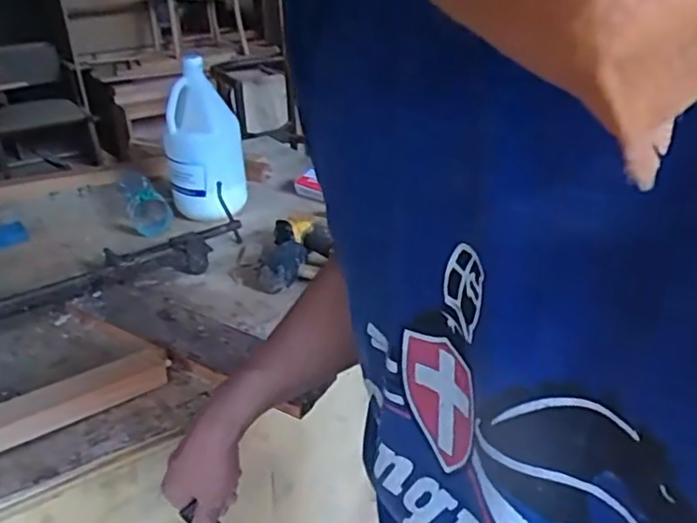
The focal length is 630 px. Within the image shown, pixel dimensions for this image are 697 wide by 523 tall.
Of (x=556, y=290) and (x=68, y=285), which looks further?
(x=68, y=285)

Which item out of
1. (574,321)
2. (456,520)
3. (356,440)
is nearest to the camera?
(574,321)

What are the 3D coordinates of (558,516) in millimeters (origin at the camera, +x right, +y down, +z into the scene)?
(66, 80, 198)

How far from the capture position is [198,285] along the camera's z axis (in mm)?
1052

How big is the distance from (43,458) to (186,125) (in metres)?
0.68

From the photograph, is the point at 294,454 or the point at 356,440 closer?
the point at 294,454

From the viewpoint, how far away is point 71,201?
1.32m

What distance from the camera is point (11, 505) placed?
67.6cm

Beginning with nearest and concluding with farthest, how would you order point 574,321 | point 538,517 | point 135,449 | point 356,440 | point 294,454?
1. point 574,321
2. point 538,517
3. point 135,449
4. point 294,454
5. point 356,440

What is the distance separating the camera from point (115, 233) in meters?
1.22

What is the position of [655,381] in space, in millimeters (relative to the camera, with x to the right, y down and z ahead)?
(75, 30, 156)

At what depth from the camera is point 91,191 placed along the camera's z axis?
4.500ft

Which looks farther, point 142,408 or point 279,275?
point 279,275

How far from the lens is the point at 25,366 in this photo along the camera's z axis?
84.9cm

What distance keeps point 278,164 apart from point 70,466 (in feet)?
2.82

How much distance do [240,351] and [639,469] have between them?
711mm

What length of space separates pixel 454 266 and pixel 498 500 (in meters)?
0.08

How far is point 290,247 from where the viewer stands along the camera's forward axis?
1032 millimetres

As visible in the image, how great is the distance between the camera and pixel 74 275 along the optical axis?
1047 mm

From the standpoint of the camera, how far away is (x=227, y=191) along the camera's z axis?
1.25 m

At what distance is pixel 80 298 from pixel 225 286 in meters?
0.23

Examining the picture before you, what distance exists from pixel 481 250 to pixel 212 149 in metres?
1.08

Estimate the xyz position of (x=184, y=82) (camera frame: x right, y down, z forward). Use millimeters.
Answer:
(-302, -328, 1161)
